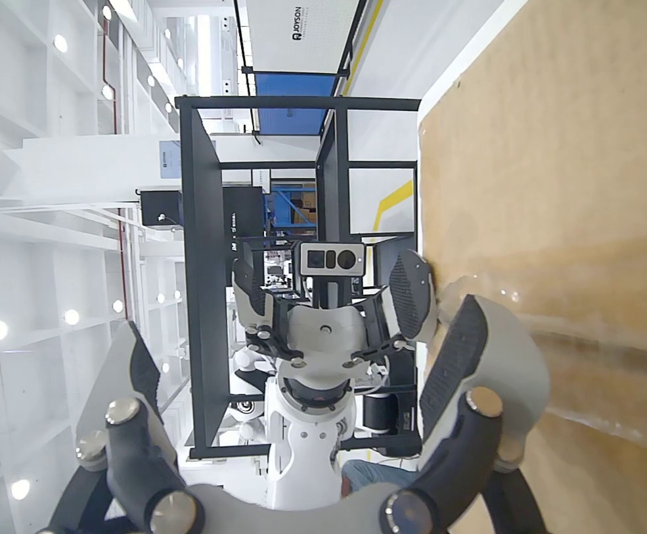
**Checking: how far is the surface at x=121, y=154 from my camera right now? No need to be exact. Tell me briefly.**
The estimated depth of the surface at x=121, y=154 from the camera is 265 centimetres.

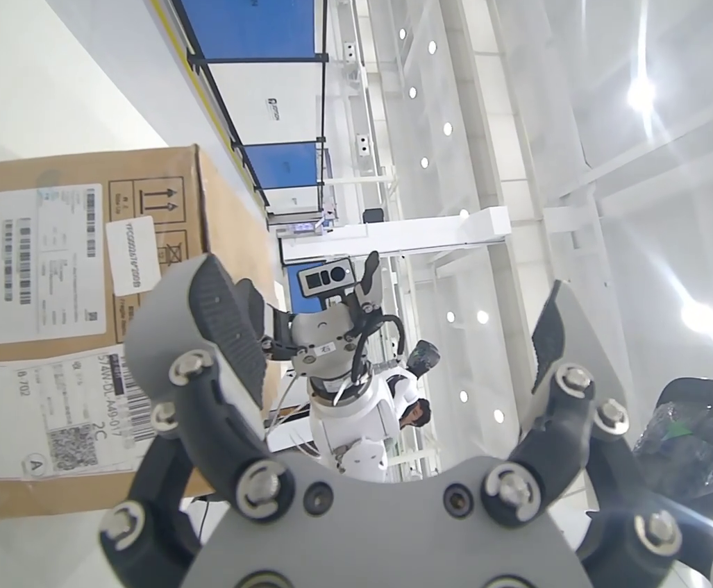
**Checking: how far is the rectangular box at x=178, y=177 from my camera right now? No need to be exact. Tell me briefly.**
The estimated depth of the rectangular box at x=178, y=177 from the camera is 23 centimetres.

